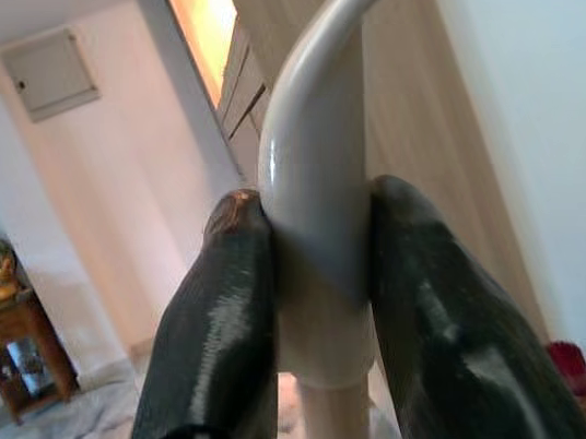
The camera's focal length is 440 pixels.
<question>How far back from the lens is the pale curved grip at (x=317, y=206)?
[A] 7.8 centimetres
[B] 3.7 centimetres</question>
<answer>[A] 7.8 centimetres</answer>
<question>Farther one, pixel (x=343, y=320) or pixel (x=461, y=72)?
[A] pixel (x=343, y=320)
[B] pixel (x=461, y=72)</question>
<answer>[B] pixel (x=461, y=72)</answer>
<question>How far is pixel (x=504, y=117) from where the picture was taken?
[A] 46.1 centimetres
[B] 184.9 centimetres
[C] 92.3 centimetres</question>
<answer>[C] 92.3 centimetres</answer>
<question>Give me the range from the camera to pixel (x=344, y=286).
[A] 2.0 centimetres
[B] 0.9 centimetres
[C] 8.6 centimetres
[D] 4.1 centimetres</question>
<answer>[C] 8.6 centimetres</answer>
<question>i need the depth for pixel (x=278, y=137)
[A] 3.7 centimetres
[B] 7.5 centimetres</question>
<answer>[B] 7.5 centimetres</answer>
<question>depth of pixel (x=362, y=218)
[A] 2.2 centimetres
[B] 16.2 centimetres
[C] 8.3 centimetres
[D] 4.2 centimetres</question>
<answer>[C] 8.3 centimetres</answer>
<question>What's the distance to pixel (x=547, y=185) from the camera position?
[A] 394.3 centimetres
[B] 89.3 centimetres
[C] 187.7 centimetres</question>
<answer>[B] 89.3 centimetres</answer>
